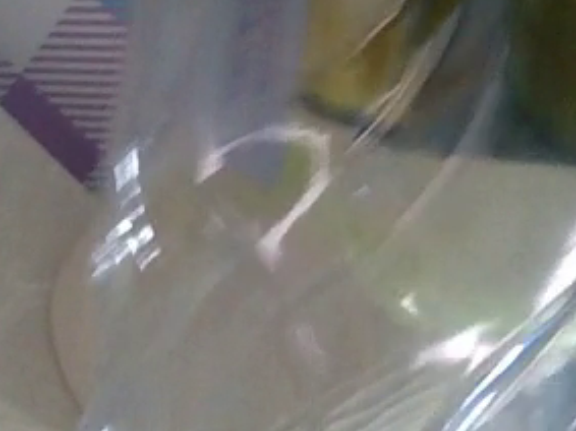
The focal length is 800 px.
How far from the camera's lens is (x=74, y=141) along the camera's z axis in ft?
2.10

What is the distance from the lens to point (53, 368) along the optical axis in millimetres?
445

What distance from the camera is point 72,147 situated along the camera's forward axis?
2.104 ft

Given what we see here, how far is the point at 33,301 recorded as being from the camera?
46.7cm

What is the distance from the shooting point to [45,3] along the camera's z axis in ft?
1.98

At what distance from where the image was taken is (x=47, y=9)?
1.987 ft
